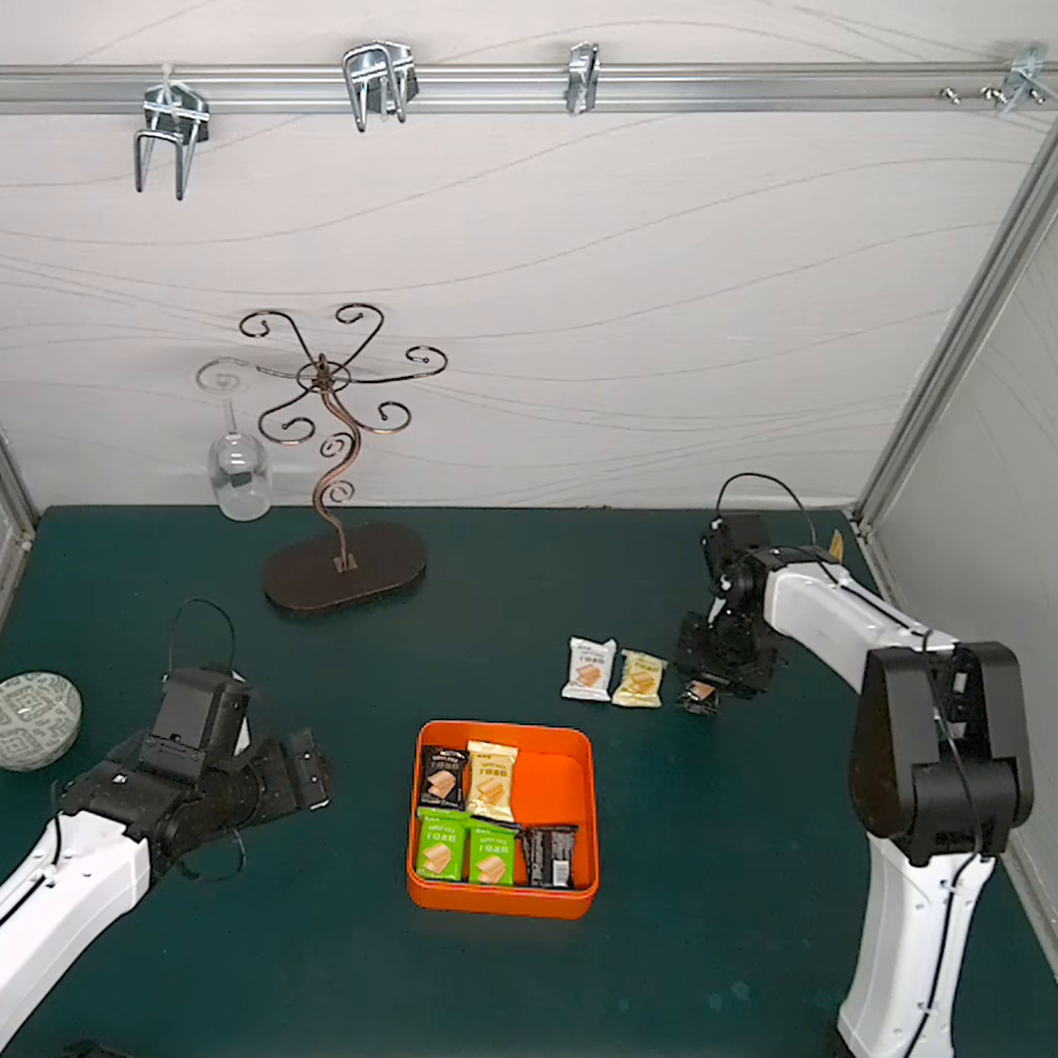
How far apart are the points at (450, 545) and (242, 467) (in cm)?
32.4
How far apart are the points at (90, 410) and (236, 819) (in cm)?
63.9
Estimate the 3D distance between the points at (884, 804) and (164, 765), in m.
0.493
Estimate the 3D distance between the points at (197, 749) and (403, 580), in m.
0.541
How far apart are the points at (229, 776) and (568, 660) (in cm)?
49.5
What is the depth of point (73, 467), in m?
1.206
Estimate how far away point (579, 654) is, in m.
1.072
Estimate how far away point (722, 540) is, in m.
0.880
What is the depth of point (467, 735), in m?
0.993
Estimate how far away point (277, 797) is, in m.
0.748
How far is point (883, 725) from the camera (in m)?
0.577
